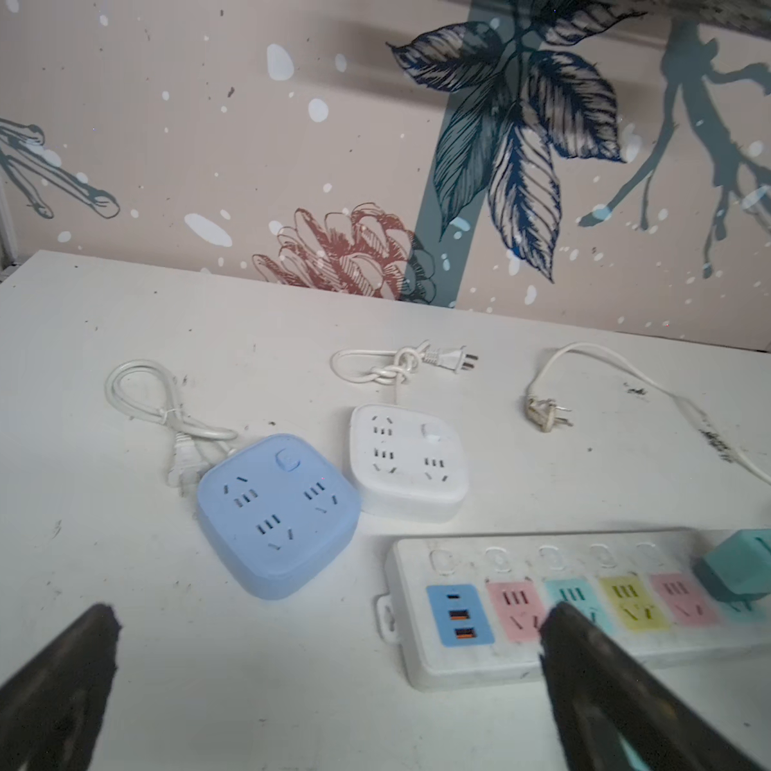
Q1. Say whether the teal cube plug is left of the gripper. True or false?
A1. False.

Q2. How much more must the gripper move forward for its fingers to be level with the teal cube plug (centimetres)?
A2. 13

